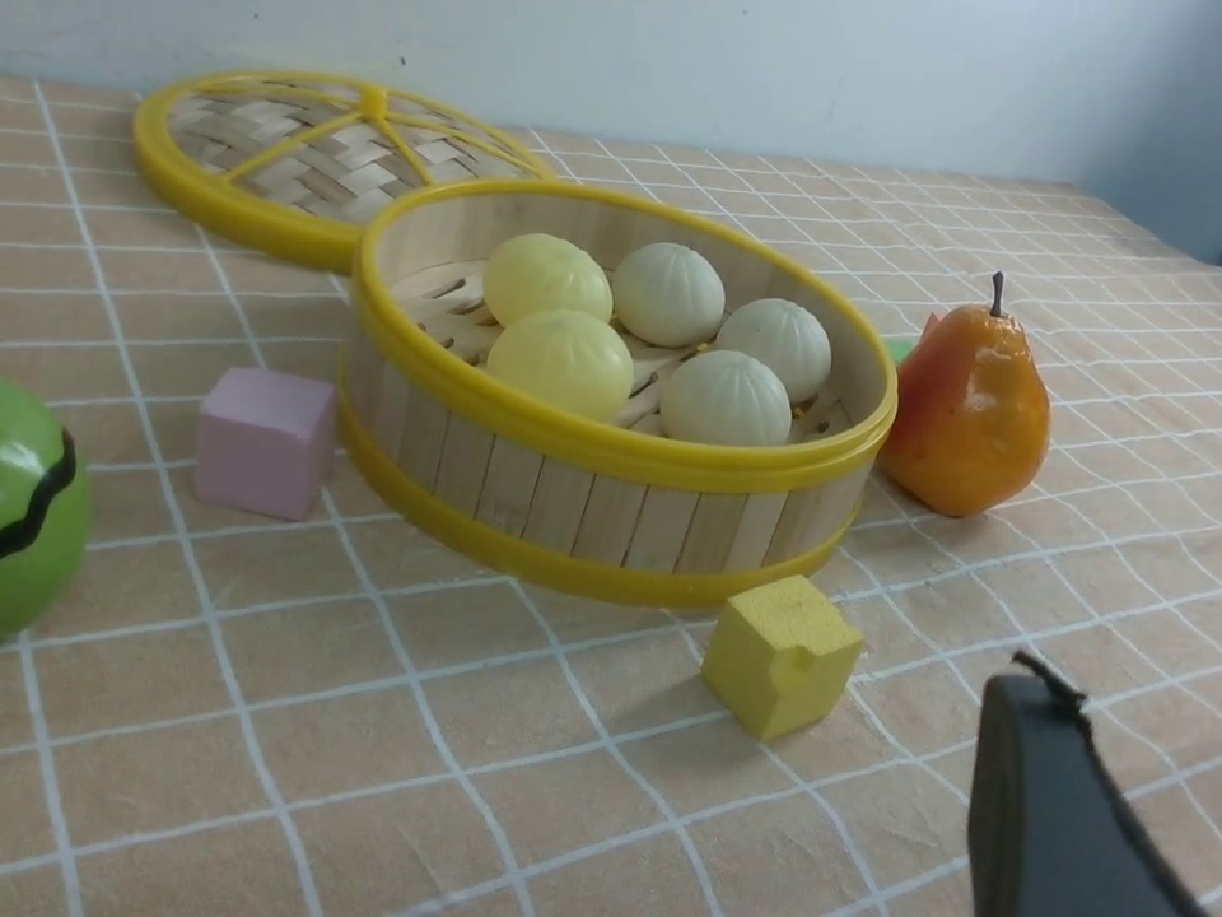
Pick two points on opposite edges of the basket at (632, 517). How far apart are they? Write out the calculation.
True size: about 19.4 cm
Edges: (358, 318), (867, 477)
Size in pixels = sqrt((867 - 358)^2 + (477 - 318)^2) = 533 px
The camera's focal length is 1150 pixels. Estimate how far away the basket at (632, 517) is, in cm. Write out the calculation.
Distance from the camera = focal length * true size / size in pixels = 1150 * 19.4 / 533 = 41.9 cm
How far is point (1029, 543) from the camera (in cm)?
52.3
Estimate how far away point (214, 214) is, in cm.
52.9
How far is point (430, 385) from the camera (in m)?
0.380
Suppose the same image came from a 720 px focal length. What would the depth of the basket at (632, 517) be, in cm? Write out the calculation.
Distance from the camera = focal length * true size / size in pixels = 720 * 19.4 / 533 = 26.2 cm
